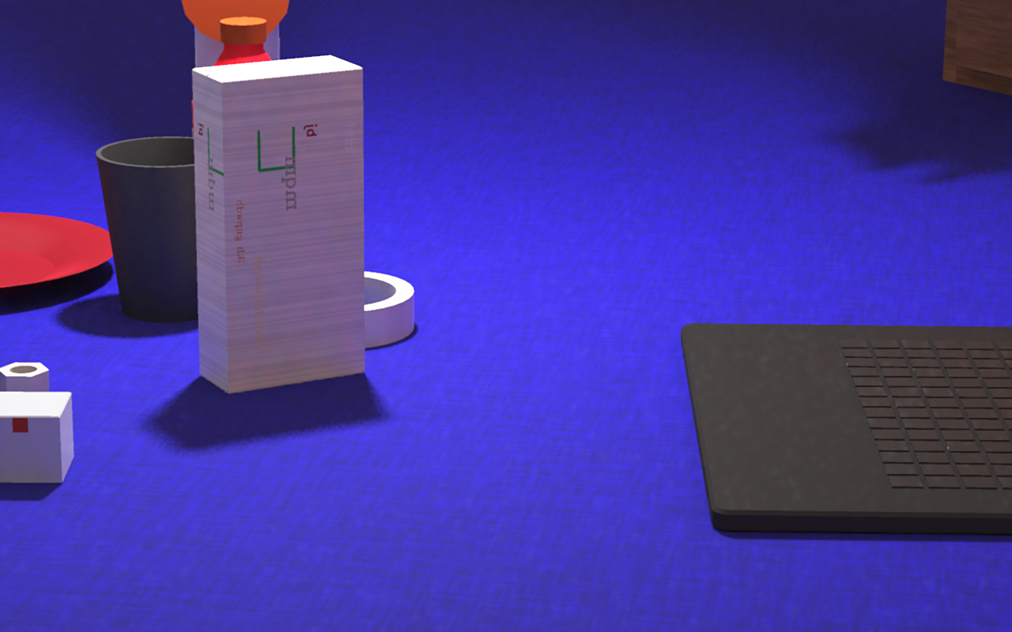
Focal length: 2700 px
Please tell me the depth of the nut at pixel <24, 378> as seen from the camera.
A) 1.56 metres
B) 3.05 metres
A)
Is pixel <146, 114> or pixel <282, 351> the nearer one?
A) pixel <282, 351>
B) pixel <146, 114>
A)
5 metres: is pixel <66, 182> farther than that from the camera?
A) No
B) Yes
A)
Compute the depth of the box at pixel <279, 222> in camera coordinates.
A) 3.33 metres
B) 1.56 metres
B)
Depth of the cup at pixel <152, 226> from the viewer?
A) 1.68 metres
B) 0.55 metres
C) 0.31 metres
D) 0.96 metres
A)
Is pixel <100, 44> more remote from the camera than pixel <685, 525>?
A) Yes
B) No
A)
